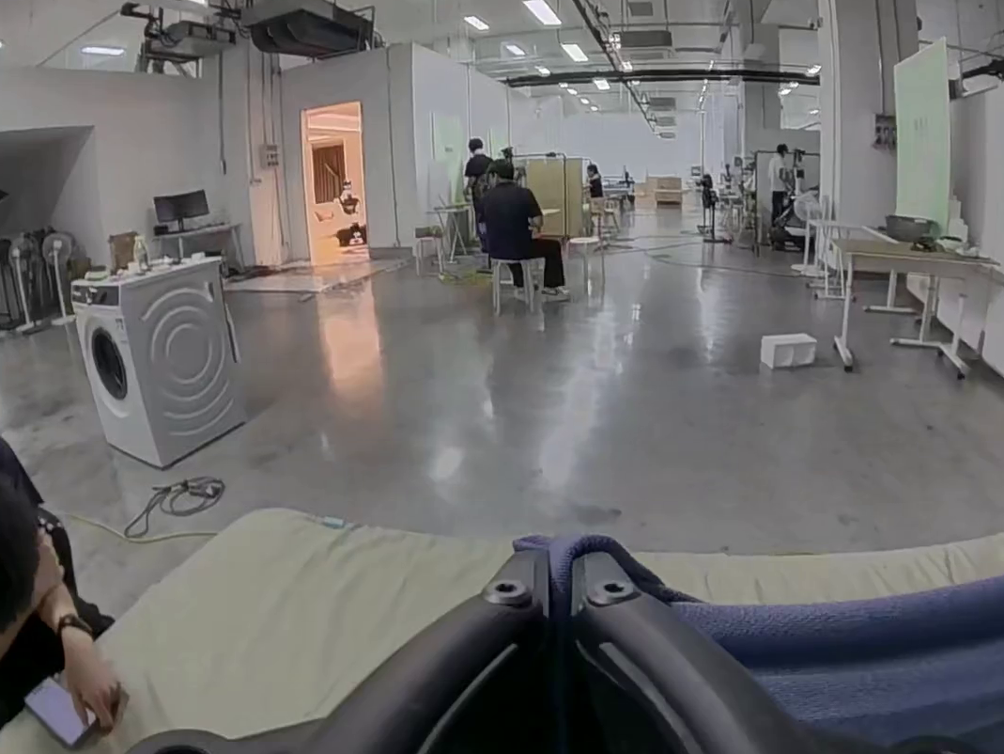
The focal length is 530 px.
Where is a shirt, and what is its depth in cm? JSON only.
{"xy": [511, 208], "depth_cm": 407.5}
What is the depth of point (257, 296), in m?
5.330
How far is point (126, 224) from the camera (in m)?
4.998
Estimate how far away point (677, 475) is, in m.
1.974
